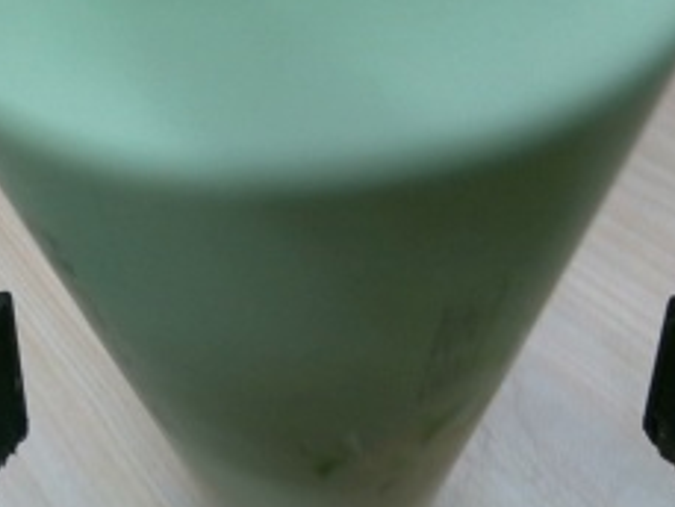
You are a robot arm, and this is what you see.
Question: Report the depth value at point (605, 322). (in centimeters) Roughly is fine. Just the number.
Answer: 24

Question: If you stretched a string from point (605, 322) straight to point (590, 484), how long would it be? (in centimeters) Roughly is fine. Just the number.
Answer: 6

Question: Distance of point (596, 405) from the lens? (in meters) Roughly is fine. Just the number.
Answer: 0.22

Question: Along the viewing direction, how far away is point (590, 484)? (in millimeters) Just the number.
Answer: 209

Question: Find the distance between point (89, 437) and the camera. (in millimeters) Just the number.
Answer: 212

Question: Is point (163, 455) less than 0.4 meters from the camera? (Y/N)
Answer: Y.

